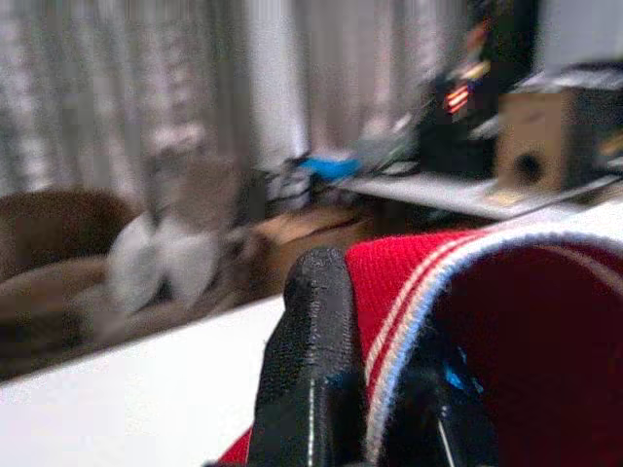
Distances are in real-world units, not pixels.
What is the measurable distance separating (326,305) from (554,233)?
1.43 inches

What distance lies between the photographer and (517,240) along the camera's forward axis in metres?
0.058

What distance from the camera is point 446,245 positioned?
60 millimetres

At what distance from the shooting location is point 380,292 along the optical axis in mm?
64

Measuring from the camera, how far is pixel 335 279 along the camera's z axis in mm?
71

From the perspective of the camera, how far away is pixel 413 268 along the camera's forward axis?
61mm

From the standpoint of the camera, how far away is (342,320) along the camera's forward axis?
0.062 metres

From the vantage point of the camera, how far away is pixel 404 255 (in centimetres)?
6.6

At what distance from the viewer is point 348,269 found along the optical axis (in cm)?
7.8

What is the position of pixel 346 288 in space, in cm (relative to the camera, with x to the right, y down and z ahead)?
(0.5, 0.9, 7.0)

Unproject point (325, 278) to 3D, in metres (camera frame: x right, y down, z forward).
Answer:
(0.002, 0.008, 0.071)

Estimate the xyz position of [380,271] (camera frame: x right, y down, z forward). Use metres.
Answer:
(0.011, 0.006, 0.068)

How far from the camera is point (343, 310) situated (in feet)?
0.212
